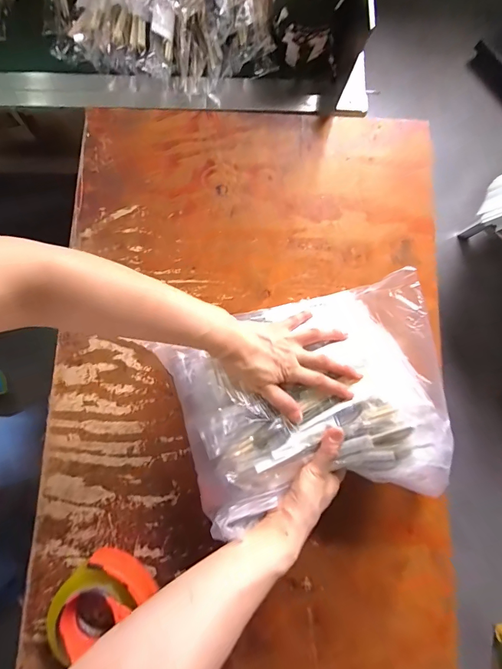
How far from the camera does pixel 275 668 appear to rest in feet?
1.741

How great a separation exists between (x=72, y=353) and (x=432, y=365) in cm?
50.5

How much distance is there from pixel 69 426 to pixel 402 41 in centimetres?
178.2

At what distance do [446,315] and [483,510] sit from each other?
0.680m

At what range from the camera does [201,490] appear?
0.470 meters

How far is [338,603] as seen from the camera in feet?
1.814

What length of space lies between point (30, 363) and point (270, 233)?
99.2cm

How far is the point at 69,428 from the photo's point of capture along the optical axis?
1.777 feet

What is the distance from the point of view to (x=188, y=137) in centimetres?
59.3

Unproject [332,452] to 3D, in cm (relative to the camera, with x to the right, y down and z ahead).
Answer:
(9.0, 13.1, 42.6)

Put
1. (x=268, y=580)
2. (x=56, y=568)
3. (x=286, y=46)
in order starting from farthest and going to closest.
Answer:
1. (x=286, y=46)
2. (x=56, y=568)
3. (x=268, y=580)

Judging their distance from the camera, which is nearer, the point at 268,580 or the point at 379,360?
the point at 268,580

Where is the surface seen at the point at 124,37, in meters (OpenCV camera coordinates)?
(-0.229, -0.537, 0.594)

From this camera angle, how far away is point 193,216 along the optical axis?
0.581 metres

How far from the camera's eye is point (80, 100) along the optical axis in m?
0.614

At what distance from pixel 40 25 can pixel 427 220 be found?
0.779 m

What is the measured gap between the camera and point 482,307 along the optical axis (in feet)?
4.339

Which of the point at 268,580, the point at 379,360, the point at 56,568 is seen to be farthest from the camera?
the point at 56,568

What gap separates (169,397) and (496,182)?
1.111 meters

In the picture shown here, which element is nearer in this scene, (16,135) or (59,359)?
(59,359)

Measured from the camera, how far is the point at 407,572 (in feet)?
1.838

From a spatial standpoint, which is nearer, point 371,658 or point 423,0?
point 371,658

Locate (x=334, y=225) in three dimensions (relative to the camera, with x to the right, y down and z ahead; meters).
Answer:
(0.136, -0.182, 0.590)
